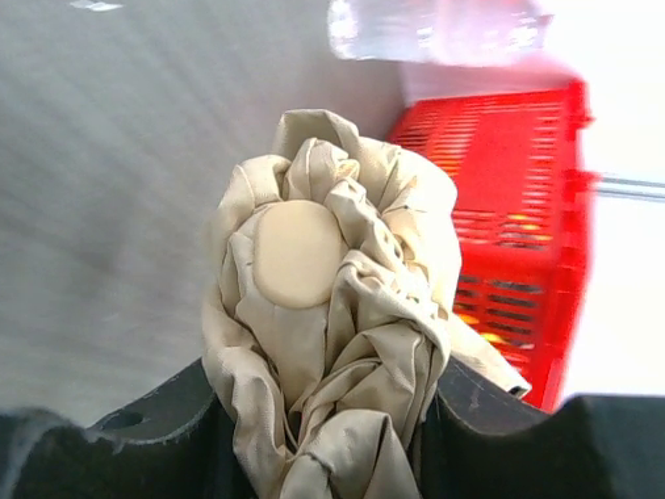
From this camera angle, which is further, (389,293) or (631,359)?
(631,359)

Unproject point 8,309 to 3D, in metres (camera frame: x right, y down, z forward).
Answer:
(-0.130, 0.024, 0.208)

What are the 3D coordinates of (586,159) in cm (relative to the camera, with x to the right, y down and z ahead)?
(41.7, -14.7, 83.6)

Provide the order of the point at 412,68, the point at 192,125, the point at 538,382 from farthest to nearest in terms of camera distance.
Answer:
1. the point at 412,68
2. the point at 538,382
3. the point at 192,125

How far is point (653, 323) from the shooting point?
0.776 m

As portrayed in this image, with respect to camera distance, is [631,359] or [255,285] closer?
[255,285]

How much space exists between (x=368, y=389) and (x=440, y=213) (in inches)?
1.67

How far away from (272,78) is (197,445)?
0.353m

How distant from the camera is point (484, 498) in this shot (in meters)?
0.053

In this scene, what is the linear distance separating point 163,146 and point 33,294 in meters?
0.104

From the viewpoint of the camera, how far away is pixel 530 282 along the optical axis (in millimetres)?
411

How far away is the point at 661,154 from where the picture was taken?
0.779 metres

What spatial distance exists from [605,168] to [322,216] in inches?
34.77

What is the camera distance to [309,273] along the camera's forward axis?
92 mm

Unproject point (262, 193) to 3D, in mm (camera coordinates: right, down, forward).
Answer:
(-14, -11, 104)

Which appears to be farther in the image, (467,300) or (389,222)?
(467,300)

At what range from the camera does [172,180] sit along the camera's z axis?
293mm

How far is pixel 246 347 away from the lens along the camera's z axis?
0.094m

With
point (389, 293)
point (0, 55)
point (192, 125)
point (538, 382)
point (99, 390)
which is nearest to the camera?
point (389, 293)

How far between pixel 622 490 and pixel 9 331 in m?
0.233

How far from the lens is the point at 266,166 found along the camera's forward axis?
0.352 feet

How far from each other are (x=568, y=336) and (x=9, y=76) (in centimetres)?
40.3

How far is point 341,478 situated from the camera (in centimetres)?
7.8
